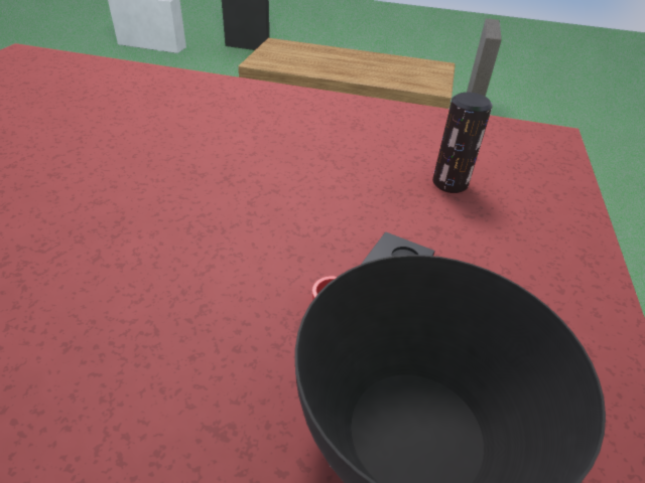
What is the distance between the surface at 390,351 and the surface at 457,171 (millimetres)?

319

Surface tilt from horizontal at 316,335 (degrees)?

75

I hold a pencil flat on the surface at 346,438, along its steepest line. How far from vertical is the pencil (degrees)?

41

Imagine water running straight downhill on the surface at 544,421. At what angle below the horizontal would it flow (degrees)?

65

